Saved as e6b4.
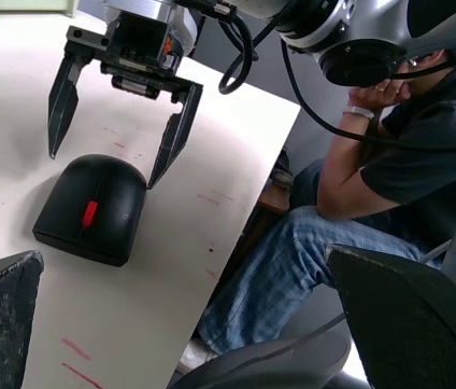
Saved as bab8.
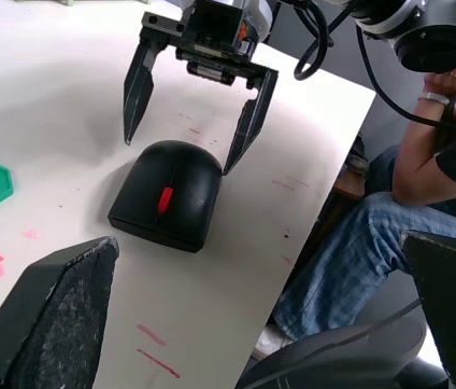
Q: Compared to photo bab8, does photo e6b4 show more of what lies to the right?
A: Yes.
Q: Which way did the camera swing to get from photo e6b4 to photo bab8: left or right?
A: Left.
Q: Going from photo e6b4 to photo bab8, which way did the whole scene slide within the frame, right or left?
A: Right.
